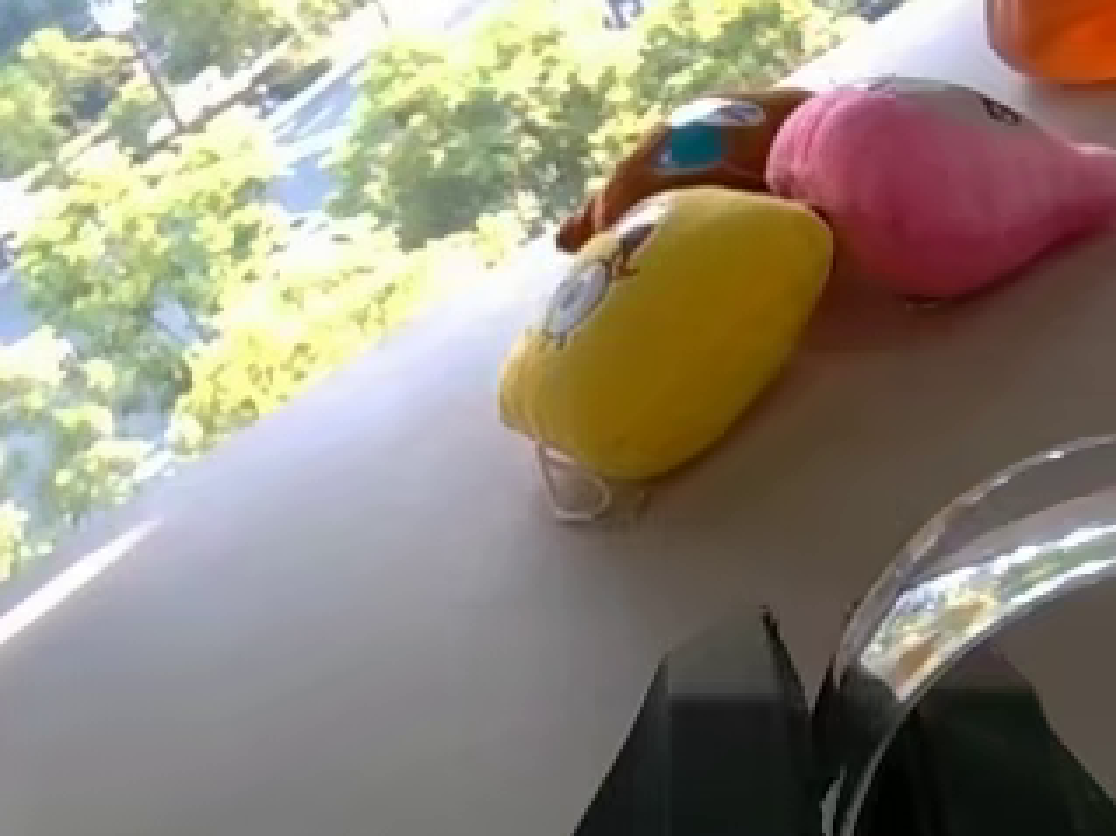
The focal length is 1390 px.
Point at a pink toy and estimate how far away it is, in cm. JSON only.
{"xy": [935, 183], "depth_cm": 35.3}
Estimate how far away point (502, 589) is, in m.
0.35
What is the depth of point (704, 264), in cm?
34.1
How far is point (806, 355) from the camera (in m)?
0.38
